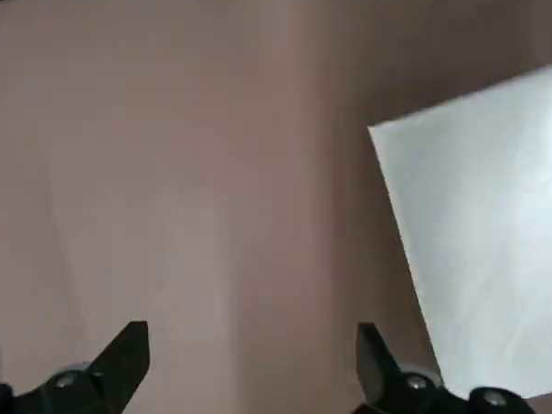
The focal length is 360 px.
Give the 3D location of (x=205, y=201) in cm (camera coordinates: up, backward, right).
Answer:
(0.8, -52.5, -10.5)

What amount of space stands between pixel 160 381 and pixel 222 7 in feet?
1.870

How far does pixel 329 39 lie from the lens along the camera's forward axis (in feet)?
1.639

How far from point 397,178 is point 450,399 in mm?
439

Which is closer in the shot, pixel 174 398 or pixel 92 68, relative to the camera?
pixel 92 68

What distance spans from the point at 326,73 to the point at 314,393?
48.4 centimetres

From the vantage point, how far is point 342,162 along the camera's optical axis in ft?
1.690

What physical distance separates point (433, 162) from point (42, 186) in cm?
57.7

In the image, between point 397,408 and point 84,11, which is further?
point 84,11

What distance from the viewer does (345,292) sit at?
0.533m

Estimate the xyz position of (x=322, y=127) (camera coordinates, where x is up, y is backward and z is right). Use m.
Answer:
(0.114, -0.511, 0.066)

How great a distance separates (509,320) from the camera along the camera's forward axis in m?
0.524

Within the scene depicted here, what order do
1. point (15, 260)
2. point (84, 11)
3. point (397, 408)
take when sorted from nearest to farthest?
point (397, 408)
point (84, 11)
point (15, 260)

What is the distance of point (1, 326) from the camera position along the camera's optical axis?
0.550 m

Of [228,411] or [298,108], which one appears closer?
[298,108]

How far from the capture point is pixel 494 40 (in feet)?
1.624

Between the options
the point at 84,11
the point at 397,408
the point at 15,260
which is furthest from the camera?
the point at 15,260

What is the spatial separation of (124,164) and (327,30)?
349mm

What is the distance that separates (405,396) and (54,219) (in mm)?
577

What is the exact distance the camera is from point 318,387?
1.800ft

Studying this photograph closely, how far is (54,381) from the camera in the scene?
94 millimetres

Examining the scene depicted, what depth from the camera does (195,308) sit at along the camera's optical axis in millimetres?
540

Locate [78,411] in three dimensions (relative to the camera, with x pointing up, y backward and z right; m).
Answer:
(-0.047, -0.079, -0.045)
